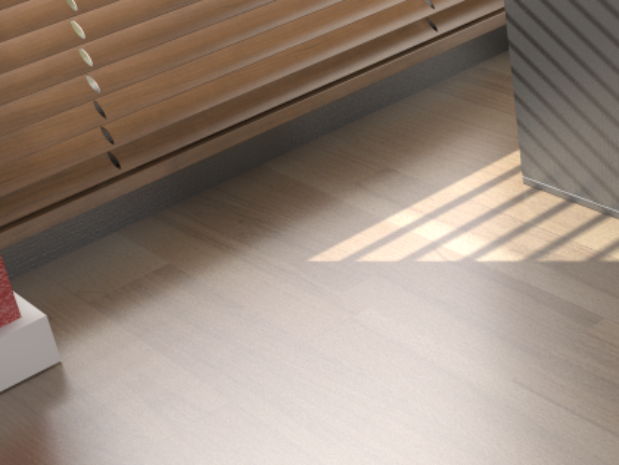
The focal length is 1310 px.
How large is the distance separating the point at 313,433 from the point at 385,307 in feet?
0.75

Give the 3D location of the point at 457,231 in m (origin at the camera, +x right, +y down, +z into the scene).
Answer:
(0.18, 0.00, 1.60)

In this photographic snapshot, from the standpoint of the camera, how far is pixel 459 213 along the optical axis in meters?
1.64

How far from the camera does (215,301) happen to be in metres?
1.55

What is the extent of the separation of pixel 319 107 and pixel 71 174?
366 millimetres

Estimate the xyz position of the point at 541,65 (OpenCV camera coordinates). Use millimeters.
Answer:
(278, -200, 1555)

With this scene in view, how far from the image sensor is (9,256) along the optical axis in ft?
5.50

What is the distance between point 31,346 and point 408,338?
1.35ft

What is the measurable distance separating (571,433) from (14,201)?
76 cm

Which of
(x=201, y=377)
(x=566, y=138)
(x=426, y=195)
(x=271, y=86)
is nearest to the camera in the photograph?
(x=201, y=377)

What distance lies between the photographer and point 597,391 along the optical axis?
1.26 meters

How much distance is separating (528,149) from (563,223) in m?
0.12

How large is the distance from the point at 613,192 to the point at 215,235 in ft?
1.67

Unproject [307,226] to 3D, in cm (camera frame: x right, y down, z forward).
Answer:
(0, -1, 168)

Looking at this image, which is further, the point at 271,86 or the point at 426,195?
the point at 271,86

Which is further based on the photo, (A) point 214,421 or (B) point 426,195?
(B) point 426,195

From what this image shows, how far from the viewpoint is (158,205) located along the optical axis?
1784mm

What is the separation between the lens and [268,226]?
169cm

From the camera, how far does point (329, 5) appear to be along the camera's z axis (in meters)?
1.80

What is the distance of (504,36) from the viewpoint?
2076mm

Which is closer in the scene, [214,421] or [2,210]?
[214,421]

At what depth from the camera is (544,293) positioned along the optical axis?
144 cm

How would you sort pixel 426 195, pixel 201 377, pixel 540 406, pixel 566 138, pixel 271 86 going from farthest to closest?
pixel 271 86 > pixel 426 195 > pixel 566 138 > pixel 201 377 > pixel 540 406
